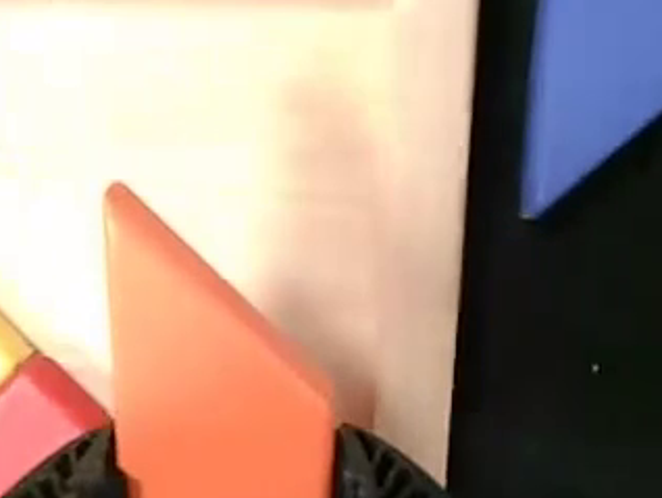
The orange parallelogram at (213,411) and point (9,292) sit about 0.044 metres from each other.
From the camera's viewpoint, the closer of point (9,292) and the orange parallelogram at (213,411) is the orange parallelogram at (213,411).
The distance from the camera to point (321,328) is 0.138 metres.
